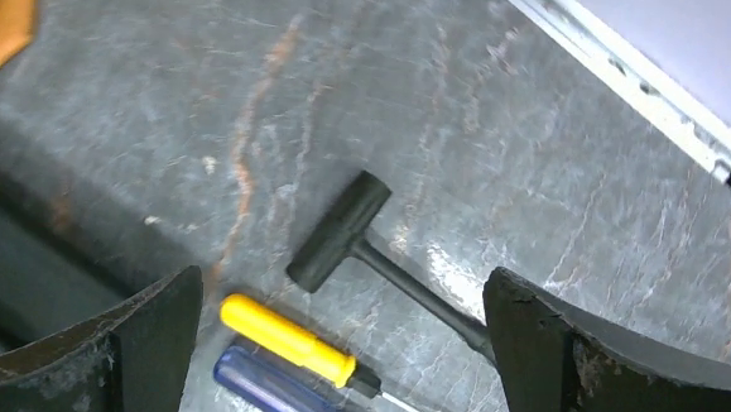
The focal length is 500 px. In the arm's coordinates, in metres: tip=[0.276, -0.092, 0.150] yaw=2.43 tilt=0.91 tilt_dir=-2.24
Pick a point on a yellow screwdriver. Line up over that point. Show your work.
Yellow screwdriver: at (294, 340)
Spot straight below the gripper: (355, 259)
Gap right in the picture ≈ -0.034 m
Gap up in the picture ≈ -0.045 m
Picture right, in the arm's axes = (cos(yaw), sin(yaw)) = (cos(2.43), sin(2.43)) = (-0.757, 0.653)
Picture up, in the arm's axes = (-sin(yaw), cos(yaw)) = (-0.653, -0.757)
Move = gap right × picture right + gap up × picture up = -0.034 × (-0.757, 0.653) + (-0.045) × (-0.653, -0.757) = (0.055, 0.012) m
New position = tip + move = (0.276, -0.092) + (0.055, 0.012) = (0.331, -0.080) m
Length of the move = √(0.055² + 0.012²) = 0.056 m
Lined up already (within 0.02 m)? 0.056 ≥ 0.02, so no
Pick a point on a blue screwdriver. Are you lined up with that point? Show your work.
Blue screwdriver: at (289, 397)
Spot straight below the gripper: (355, 259)
Gap right in the picture ≈ -0.038 m
Gap up in the picture ≈ -0.077 m
Picture right, in the arm's axes = (cos(yaw), sin(yaw)) = (cos(2.43), sin(2.43)) = (-0.757, 0.653)
Picture up, in the arm's axes = (-sin(yaw), cos(yaw)) = (-0.653, -0.757)
Move = gap right × picture right + gap up × picture up = -0.038 × (-0.757, 0.653) + (-0.077) × (-0.653, -0.757) = (0.079, 0.033) m
New position = tip + move = (0.276, -0.092) + (0.079, 0.033) = (0.355, -0.059) m
Length of the move = √(0.079² + 0.033²) = 0.086 m
Lined up (within 0.02 m)? 0.086 ≥ 0.02, so no
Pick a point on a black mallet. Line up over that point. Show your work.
Black mallet: at (340, 234)
Spot straight below the gripper: (355, 259)
Gap right in the picture ≈ -0.008 m
Gap up in the picture ≈ 0.013 m
Picture right, in the arm's axes = (cos(yaw), sin(yaw)) = (cos(2.43), sin(2.43)) = (-0.757, 0.653)
Picture up, in the arm's axes = (-sin(yaw), cos(yaw)) = (-0.653, -0.757)
Move = gap right × picture right + gap up × picture up = -0.008 × (-0.757, 0.653) + 0.013 × (-0.653, -0.757) = (-0.002, -0.015) m
New position = tip + move = (0.276, -0.092) + (-0.002, -0.015) = (0.274, -0.107) m
Length of the move = √((-0.002)² + (-0.015)²) = 0.015 m
Lined up already (within 0.02 m)? 0.015 < 0.02, so yes
